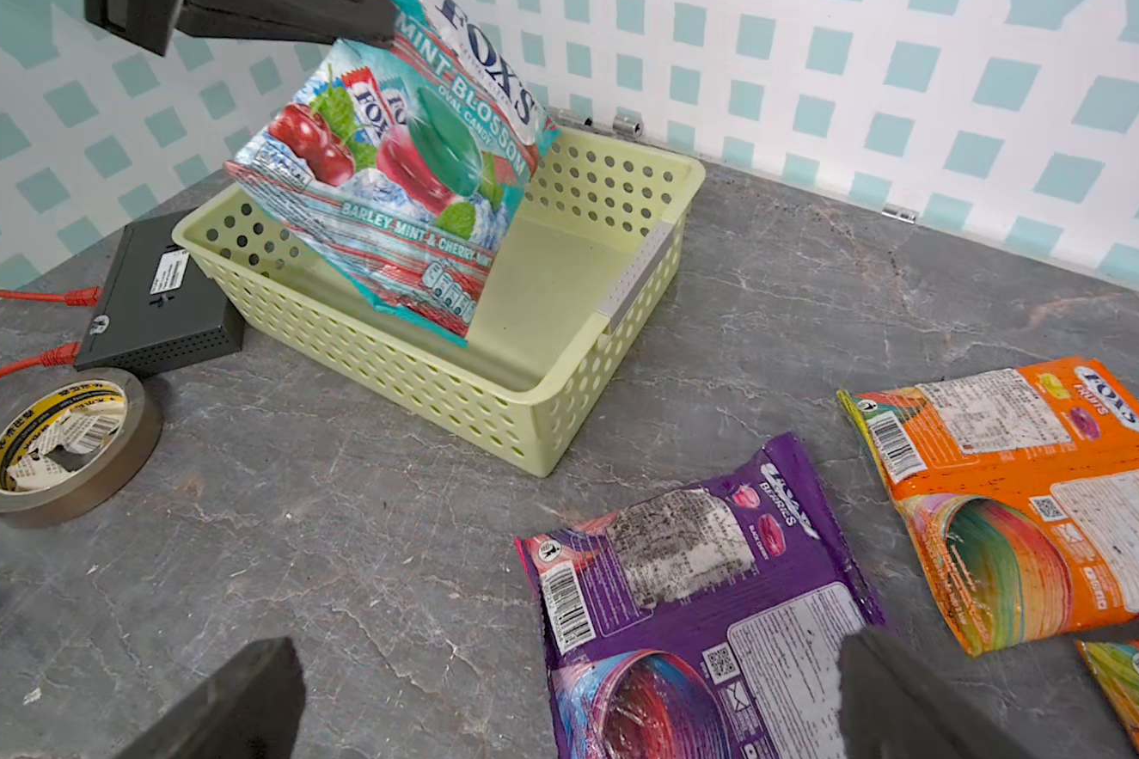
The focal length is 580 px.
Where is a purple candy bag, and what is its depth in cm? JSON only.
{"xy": [702, 596], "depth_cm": 26.4}
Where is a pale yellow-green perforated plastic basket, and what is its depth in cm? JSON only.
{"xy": [588, 259], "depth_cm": 45.4}
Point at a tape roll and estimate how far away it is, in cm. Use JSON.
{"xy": [26, 506], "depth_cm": 33.1}
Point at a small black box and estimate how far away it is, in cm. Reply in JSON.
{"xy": [163, 323], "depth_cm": 41.3}
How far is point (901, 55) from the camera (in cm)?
43.2
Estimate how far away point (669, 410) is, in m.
0.362
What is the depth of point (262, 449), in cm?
36.8
